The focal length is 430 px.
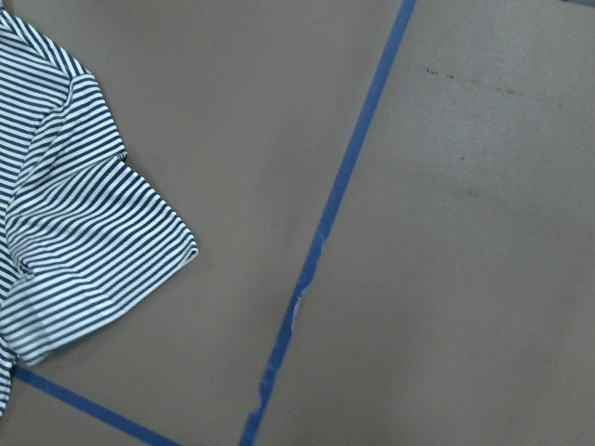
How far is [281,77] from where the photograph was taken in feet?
1.117

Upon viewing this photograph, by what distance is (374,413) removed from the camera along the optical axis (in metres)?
0.292

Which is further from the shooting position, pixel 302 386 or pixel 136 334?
pixel 136 334

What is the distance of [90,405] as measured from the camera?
321 mm

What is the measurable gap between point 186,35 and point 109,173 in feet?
0.434

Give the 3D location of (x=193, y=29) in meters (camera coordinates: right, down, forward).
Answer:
(-0.088, -0.161, 0.359)

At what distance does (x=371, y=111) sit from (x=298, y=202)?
3.45 inches

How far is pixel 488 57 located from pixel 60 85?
0.345 meters

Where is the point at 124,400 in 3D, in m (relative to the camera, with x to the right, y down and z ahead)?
(-0.129, 0.132, 0.318)

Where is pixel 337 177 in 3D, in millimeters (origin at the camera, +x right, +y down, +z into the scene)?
(29, -33, 321)

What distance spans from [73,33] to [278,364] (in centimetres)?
33.1

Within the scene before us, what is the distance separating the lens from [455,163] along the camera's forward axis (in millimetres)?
311

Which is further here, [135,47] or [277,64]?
[135,47]

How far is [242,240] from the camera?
32.4 cm

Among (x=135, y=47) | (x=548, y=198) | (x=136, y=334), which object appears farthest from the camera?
(x=135, y=47)

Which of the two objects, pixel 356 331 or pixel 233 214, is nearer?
pixel 356 331

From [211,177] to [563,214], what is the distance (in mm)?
256

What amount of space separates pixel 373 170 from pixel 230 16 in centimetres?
17.8

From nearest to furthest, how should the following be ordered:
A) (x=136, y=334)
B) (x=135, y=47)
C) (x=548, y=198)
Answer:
(x=548, y=198), (x=136, y=334), (x=135, y=47)

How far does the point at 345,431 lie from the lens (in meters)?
0.293

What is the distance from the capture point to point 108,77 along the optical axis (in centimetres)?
36.5

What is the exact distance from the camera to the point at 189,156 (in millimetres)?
342

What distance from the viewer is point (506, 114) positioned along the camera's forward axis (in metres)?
0.311
